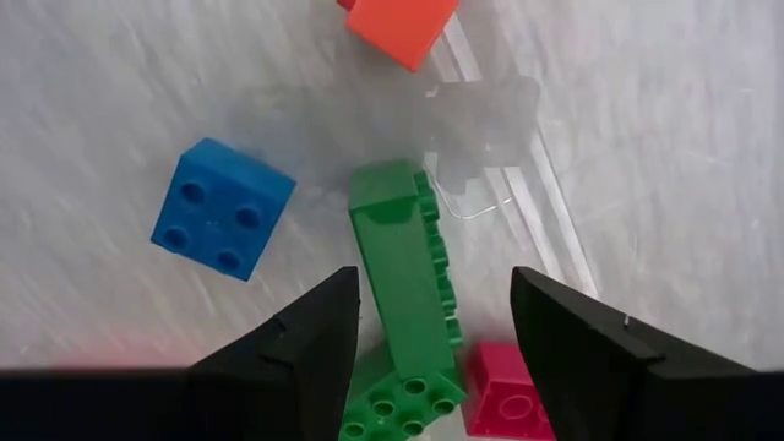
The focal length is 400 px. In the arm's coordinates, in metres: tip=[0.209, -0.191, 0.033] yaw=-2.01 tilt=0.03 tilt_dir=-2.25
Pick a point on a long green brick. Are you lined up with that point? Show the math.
Long green brick: pixel (404, 294)
Going straight down, the gripper lands at: (427, 274)
Offset right in the picture ~ -0.006 m
Offset up in the picture ~ -0.007 m
Picture right, in the arm's axes = (cos(yaw), sin(yaw)) = (cos(-2.01), sin(-2.01)) = (-0.425, -0.905)
Picture up, in the arm's axes = (-sin(yaw), cos(yaw)) = (0.905, -0.425)
Move = offset right * picture right + offset up * picture up = -0.006 * (-0.425, -0.905) + (-0.007) * (0.905, -0.425) = (-0.004, 0.008) m
Target = tip + move = (0.209, -0.191) + (-0.004, 0.008) = (0.205, -0.183) m
Distance to move = sqrt((-0.004)**2 + 0.008**2) = 0.009 m
Lined up (within 0.02 m)? 0.009 < 0.02, so yes
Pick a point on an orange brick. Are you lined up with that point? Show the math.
Orange brick: pixel (402, 28)
Going straight down, the gripper lands at: (427, 274)
Offset right in the picture ~ -0.008 m
Offset up in the picture ~ 0.065 m
Picture right, in the arm's axes = (cos(yaw), sin(yaw)) = (cos(-2.01), sin(-2.01)) = (-0.425, -0.905)
Picture up, in the arm's axes = (-sin(yaw), cos(yaw)) = (0.905, -0.425)
Move = offset right * picture right + offset up * picture up = -0.008 * (-0.425, -0.905) + 0.065 * (0.905, -0.425) = (0.062, -0.020) m
Target = tip + move = (0.209, -0.191) + (0.062, -0.020) = (0.271, -0.211) m
Distance to move = sqrt(0.062**2 + (-0.020)**2) = 0.065 m
Lined up (within 0.02 m)? 0.065 >= 0.02, so no
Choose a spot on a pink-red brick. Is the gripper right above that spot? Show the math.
Pink-red brick: pixel (502, 392)
Going straight down, the gripper lands at: (427, 274)
Offset right in the picture ~ 0.033 m
Offset up in the picture ~ -0.060 m
Picture right, in the arm's axes = (cos(yaw), sin(yaw)) = (cos(-2.01), sin(-2.01)) = (-0.425, -0.905)
Picture up, in the arm's axes = (-sin(yaw), cos(yaw)) = (0.905, -0.425)
Move = offset right * picture right + offset up * picture up = 0.033 * (-0.425, -0.905) + (-0.060) * (0.905, -0.425) = (-0.068, -0.004) m
Target = tip + move = (0.209, -0.191) + (-0.068, -0.004) = (0.141, -0.195) m
Distance to move = sqrt((-0.068)**2 + (-0.004)**2) = 0.068 m
Lined up (within 0.02 m)? 0.068 >= 0.02, so no
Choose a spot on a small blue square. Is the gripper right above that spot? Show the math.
Small blue square: pixel (223, 210)
Going straight down, the gripper lands at: (427, 274)
Offset right in the picture ~ -0.060 m
Offset up in the picture ~ 0.016 m
Picture right, in the arm's axes = (cos(yaw), sin(yaw)) = (cos(-2.01), sin(-2.01)) = (-0.425, -0.905)
Picture up, in the arm's axes = (-sin(yaw), cos(yaw)) = (0.905, -0.425)
Move = offset right * picture right + offset up * picture up = -0.060 * (-0.425, -0.905) + 0.016 * (0.905, -0.425) = (0.040, 0.048) m
Target = tip + move = (0.209, -0.191) + (0.040, 0.048) = (0.249, -0.143) m
Distance to move = sqrt(0.040**2 + 0.048**2) = 0.062 m
Lined up (within 0.02 m)? 0.062 >= 0.02, so no
